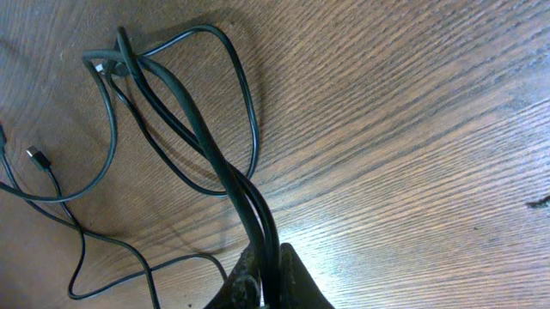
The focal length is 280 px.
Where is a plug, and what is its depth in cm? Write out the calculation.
Position in the image: (43, 163)
Edges: (30, 147), (47, 168)
Size in the image = √((47 - 30)² + (168 - 147)²) = 27 px
True size ≈ 2.6 cm
Depth = focal length × true size / size in the image = 280 × 2.6 / 27 = 27.0 cm
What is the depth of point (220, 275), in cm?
23.1
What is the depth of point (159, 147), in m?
0.191
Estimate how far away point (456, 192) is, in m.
0.123
